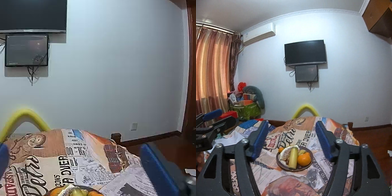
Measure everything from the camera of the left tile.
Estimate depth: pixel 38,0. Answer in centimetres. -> I'd say 134.7 cm.
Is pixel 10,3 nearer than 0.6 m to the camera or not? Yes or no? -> No
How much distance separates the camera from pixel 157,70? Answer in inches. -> Depth: 82.6 in.
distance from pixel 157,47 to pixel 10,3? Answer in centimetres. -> It's about 173.7 cm.
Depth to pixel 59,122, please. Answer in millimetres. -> It's 1715 mm away.
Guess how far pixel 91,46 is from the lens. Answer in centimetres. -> Maybe 170.2 cm.
